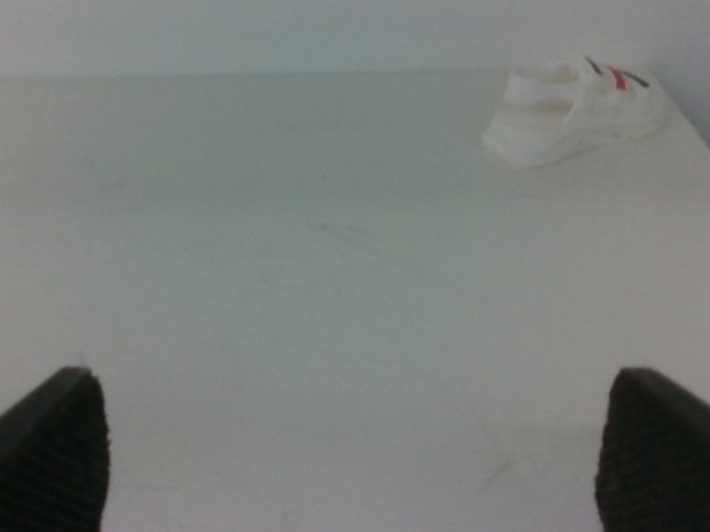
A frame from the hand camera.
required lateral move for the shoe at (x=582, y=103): Right.
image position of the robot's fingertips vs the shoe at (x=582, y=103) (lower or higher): Lower.
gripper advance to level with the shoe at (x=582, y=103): 37.8 cm.
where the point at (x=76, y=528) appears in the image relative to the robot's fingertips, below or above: Below.
